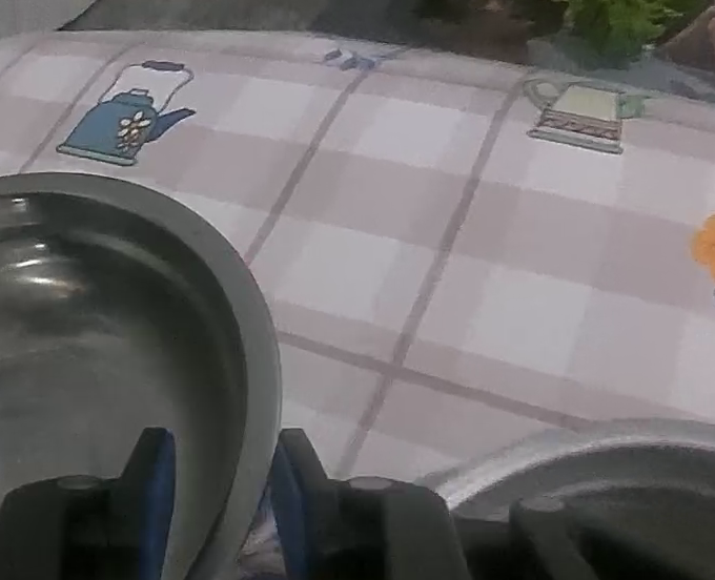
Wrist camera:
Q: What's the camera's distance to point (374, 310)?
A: Its depth is about 28.9 cm.
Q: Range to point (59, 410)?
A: Roughly 18.5 cm.
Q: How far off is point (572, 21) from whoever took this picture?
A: Depth: 42.5 cm.
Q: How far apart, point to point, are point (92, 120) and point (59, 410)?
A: Roughly 24.1 cm.
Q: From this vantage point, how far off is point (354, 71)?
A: I'd say 37.7 cm.
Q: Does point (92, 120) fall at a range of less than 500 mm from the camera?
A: yes
